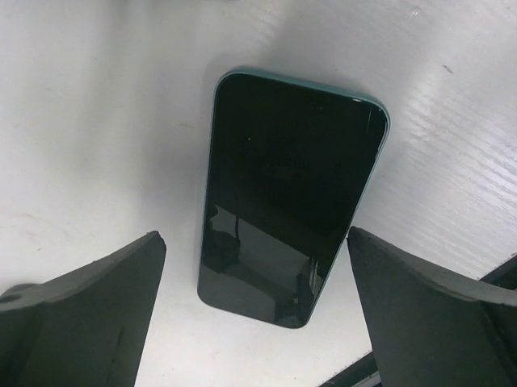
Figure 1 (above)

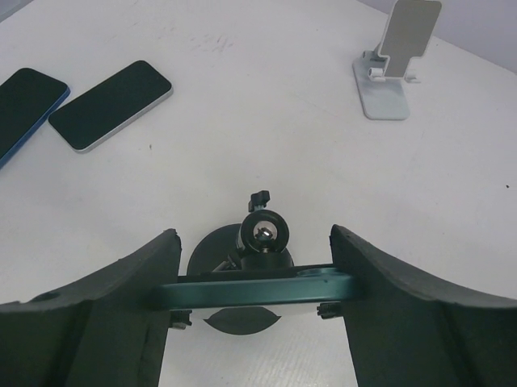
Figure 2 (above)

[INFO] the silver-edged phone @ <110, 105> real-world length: 14cm.
